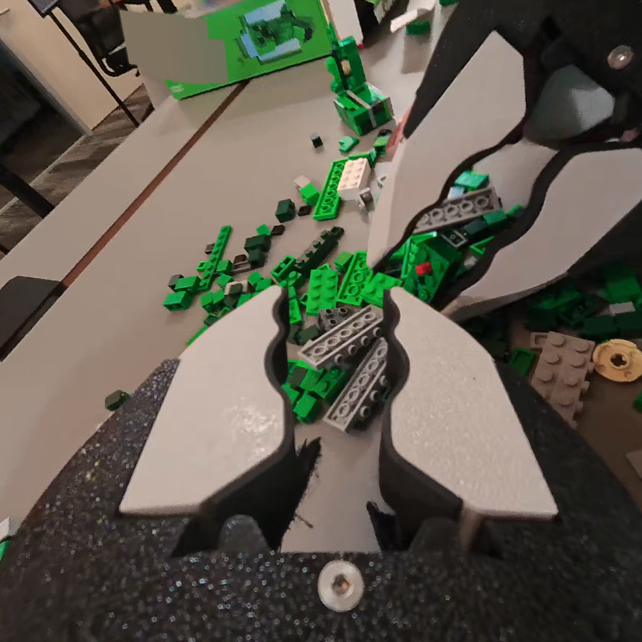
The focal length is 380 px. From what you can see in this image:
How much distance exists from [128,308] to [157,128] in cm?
34.9

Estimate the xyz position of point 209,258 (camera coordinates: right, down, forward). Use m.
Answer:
(-0.083, -0.046, 0.291)

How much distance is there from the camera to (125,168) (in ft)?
1.582

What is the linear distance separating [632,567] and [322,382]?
12.9 centimetres

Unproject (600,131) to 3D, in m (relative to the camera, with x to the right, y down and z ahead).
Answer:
(0.097, -0.066, 0.129)

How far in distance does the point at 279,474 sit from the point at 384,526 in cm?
8.8

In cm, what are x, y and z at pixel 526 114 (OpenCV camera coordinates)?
(6.8, -6.8, 12.3)

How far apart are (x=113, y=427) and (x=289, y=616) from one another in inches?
1.98

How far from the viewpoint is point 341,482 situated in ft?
0.512

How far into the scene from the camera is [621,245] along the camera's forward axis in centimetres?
12.5

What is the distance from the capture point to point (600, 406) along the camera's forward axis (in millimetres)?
135

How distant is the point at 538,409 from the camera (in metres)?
0.079

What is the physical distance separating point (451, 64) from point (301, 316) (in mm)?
135

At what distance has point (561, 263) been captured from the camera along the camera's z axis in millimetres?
134

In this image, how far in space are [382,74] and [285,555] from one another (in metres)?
0.416

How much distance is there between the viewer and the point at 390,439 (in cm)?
7.4

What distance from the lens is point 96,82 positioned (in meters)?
3.633

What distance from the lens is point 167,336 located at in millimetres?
256
